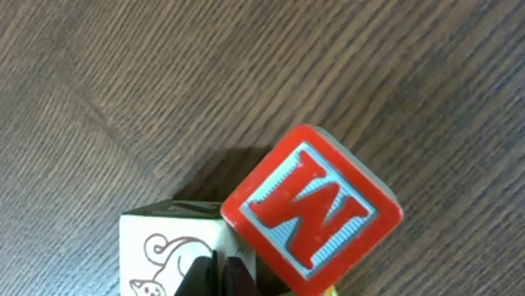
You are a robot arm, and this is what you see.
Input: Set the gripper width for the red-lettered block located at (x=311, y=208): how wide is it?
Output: 0.031 metres
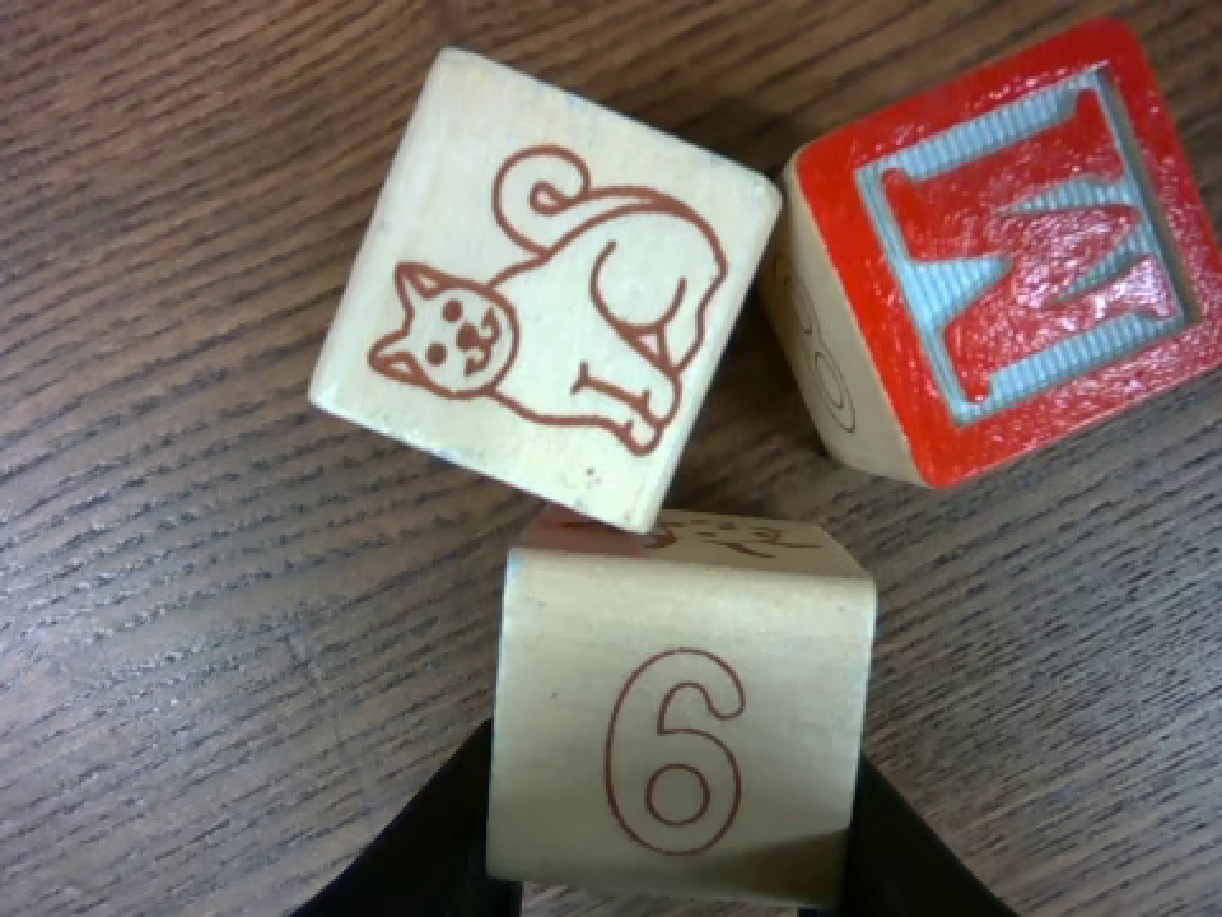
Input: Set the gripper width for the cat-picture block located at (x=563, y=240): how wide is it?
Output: 0.029 metres
